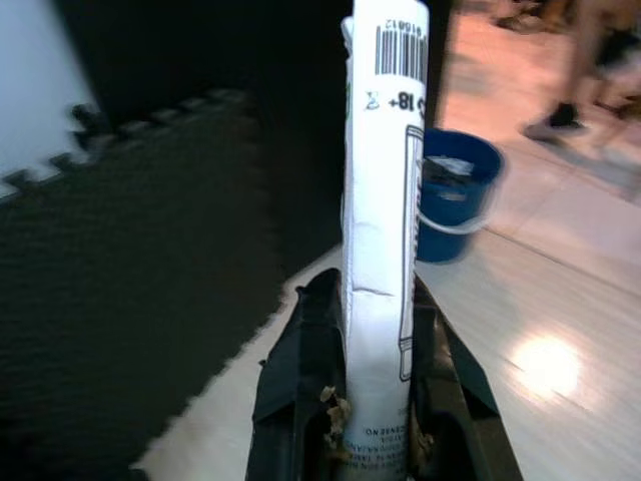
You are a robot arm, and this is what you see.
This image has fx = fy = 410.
- Now determine: the surface at (258, 214) or the white tube at pixel (383, 199), which is farther from the camera?
(1) the surface at (258, 214) (2) the white tube at pixel (383, 199)
- 1
- What depth does the camera see the surface at (436, 460) at?
(1) 6.3 cm (2) 16.2 cm (3) 10.1 cm (4) 3.9 cm
- 1
- Camera distance of the surface at (477, 189)?
(1) 93.1 cm (2) 51.1 cm
- 1
